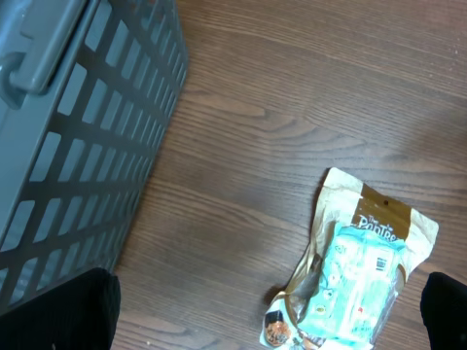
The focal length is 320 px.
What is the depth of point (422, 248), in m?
0.376
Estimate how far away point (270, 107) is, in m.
0.397
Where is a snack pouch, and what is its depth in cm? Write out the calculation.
Pixel: (373, 234)
Edges: (302, 257), (394, 298)
Size in the image = sqrt((394 - 302)^2 + (298 - 257)^2) = 101 px
Actual size ≈ 11.0 cm
Depth = focal length * actual size / size in the image = 320 * 11.0 / 101 = 34.9 cm
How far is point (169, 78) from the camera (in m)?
0.320
